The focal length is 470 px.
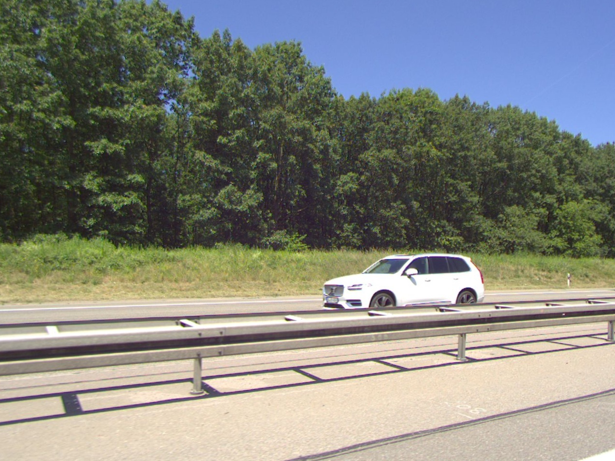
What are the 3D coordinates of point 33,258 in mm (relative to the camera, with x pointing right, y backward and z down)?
(-13071, -22330, 1315)

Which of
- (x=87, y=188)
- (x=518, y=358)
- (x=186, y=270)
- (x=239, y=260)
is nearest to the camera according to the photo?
(x=518, y=358)

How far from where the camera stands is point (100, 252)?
82.7 ft

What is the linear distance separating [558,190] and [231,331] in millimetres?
65680

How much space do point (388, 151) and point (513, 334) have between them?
39250 mm

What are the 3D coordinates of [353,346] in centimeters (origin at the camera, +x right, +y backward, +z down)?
(74, -767, 181)

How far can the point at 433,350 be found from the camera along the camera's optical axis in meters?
7.31

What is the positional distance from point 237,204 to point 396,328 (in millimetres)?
31474

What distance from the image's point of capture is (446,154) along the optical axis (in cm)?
6090

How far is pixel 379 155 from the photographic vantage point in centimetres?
4727

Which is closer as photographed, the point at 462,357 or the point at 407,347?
the point at 462,357

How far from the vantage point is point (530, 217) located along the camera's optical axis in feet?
182

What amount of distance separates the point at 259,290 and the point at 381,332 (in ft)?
66.0

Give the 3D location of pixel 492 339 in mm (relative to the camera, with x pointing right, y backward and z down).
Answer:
(3246, -8333, 1849)

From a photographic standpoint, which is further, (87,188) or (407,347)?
(87,188)

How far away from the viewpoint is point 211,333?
15.5 ft

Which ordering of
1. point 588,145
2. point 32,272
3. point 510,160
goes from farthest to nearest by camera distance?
point 588,145 → point 510,160 → point 32,272

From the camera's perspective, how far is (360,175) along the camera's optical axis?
4659 centimetres

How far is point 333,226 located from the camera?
5562cm

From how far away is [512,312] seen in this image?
7.07m

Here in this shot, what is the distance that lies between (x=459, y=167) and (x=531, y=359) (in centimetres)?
5650

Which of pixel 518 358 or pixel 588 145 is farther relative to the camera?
pixel 588 145

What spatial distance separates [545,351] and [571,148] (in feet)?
230
